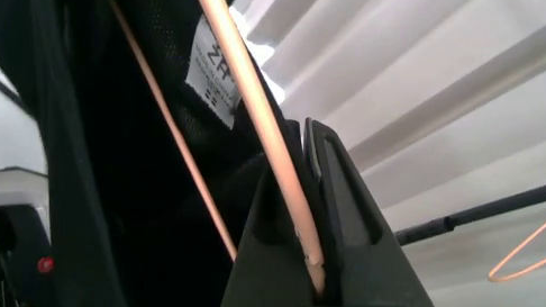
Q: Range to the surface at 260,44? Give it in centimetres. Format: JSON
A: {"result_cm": 150.0}
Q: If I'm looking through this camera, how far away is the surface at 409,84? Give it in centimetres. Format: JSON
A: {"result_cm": 101.7}
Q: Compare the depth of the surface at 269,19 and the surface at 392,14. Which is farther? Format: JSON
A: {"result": "surface at 269,19"}
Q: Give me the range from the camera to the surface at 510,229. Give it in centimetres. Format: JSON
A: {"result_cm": 88.7}
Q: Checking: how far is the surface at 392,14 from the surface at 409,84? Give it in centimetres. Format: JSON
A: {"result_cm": 20.5}
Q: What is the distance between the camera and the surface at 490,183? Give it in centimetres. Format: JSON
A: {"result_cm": 90.1}
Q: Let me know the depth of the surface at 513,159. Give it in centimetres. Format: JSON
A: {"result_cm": 84.5}
